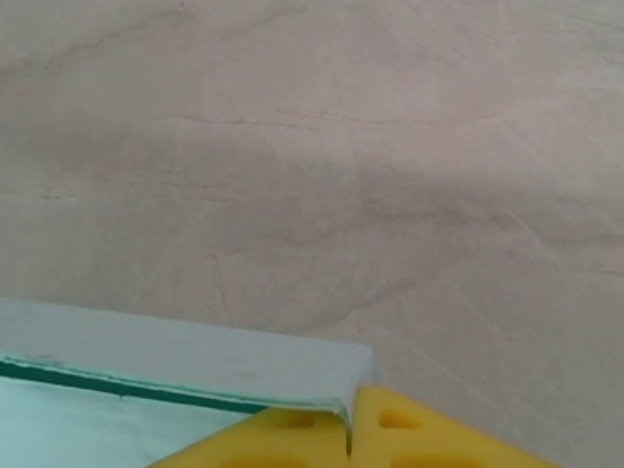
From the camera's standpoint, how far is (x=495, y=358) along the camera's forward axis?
0.677 ft

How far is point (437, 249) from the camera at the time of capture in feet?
0.735

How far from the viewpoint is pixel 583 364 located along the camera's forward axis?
0.200 m

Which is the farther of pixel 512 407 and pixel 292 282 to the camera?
pixel 292 282

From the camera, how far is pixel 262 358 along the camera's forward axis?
3.91 inches

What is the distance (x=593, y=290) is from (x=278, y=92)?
14.7 cm

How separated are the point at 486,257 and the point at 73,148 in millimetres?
180

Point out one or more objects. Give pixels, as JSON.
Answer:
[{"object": "paper box", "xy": [32, 440]}]

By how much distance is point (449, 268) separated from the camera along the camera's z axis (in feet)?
0.724

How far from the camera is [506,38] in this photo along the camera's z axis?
0.253m

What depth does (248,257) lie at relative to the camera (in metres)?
0.237

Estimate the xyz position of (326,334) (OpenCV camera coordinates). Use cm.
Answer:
(0.6, 3.5, 22.1)

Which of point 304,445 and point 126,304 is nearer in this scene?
point 304,445

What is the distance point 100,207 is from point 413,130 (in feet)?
0.433

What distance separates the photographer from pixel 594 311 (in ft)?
0.675

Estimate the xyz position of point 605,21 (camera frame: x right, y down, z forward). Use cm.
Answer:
(12.3, -8.9, 24.7)

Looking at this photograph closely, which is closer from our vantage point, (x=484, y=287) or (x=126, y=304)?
(x=484, y=287)

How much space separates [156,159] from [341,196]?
3.20 inches
